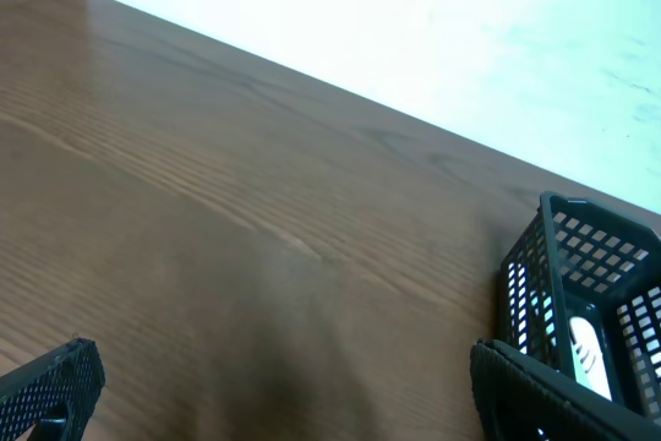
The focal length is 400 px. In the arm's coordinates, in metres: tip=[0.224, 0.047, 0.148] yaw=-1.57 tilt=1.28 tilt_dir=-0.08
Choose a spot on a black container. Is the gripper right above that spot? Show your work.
Black container: pixel (585, 270)
Spot straight below the gripper: below the image
Offset right in the image ≈ 0.322 m
Offset up in the image ≈ 0.191 m
Image right, in the arm's axes = (cos(yaw), sin(yaw)) = (cos(-1.57), sin(-1.57)) = (0.001, -1.000)
Image up, in the arm's axes = (-sin(yaw), cos(yaw)) = (1.000, 0.001)
Move = offset right × image right + offset up × image up = 0.322 × (0.001, -1.000) + 0.191 × (1.000, 0.001) = (0.191, -0.322) m
Goal = tip + move = (0.224, 0.047) + (0.191, -0.322) = (0.415, -0.275) m
Distance to move = √(0.191² + (-0.322)²) = 0.374 m
Lined up (within 0.02 m)? 0.374 ≥ 0.02, so no
